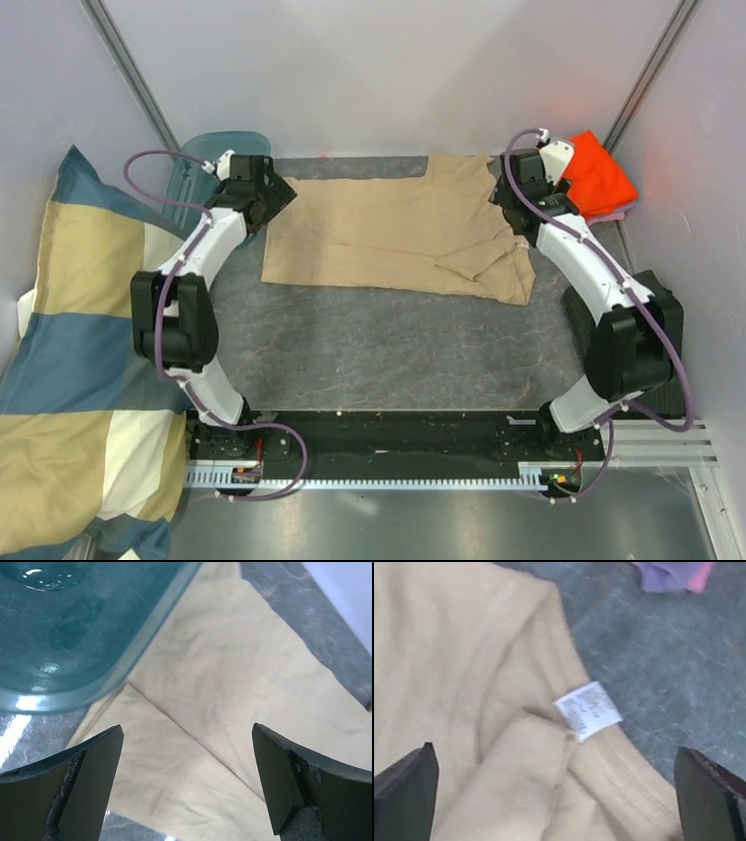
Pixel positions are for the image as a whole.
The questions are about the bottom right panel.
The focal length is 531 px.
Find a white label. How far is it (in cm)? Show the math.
Position in the image: (588, 710)
Endpoints: (567, 721), (610, 699)
Size in the image = √((610 - 567)² + (721 - 699)²) = 48 px
Actual size ≈ 3.0 cm
Depth = focal length · actual size / size in the image = 531 · 3.0 / 48 = 33.2 cm
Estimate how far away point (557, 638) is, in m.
0.333
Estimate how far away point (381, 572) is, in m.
0.341
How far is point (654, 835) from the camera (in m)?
0.314
